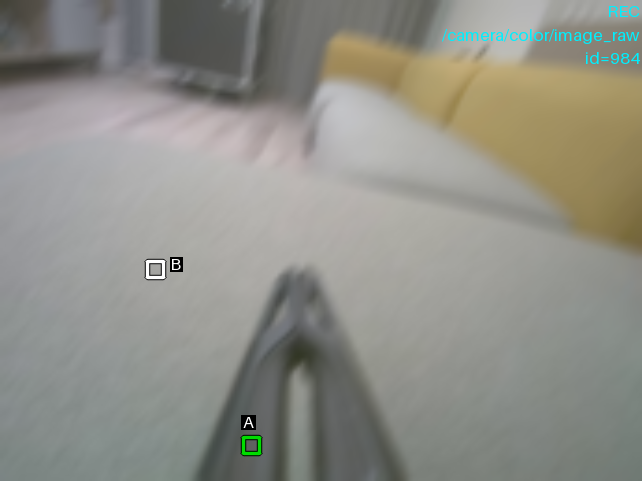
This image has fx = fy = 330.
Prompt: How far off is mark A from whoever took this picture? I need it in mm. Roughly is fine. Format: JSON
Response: {"estimate_mm": 52}

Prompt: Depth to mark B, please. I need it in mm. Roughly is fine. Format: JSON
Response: {"estimate_mm": 212}

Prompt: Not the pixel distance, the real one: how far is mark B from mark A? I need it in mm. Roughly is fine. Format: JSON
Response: {"estimate_mm": 189}

